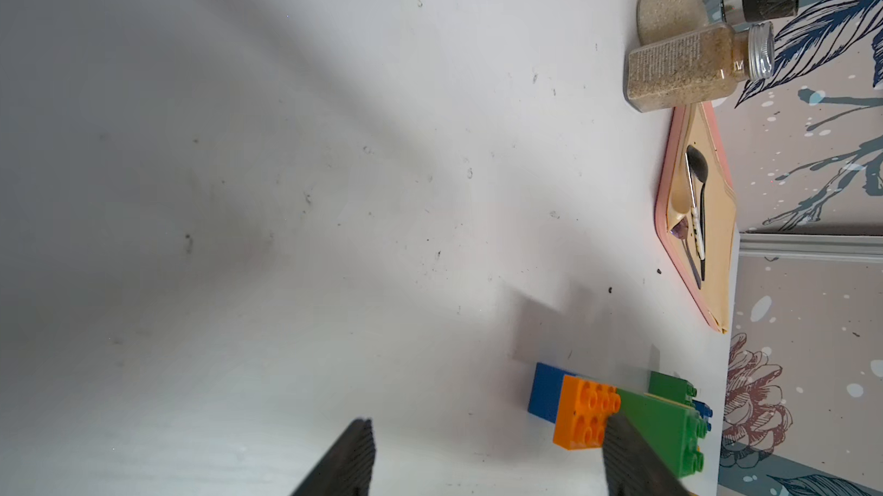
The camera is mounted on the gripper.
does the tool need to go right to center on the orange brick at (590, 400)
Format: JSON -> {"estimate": true}
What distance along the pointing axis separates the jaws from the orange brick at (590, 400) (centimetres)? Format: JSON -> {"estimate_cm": 6.8}
